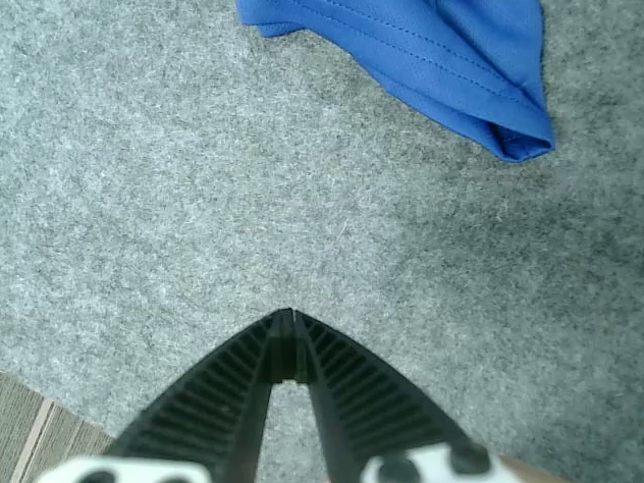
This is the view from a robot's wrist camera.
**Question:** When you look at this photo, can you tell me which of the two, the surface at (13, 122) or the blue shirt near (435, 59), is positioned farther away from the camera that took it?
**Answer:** surface at (13, 122)

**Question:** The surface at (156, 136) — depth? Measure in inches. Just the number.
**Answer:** 8.6

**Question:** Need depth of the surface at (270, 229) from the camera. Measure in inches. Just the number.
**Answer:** 8.4

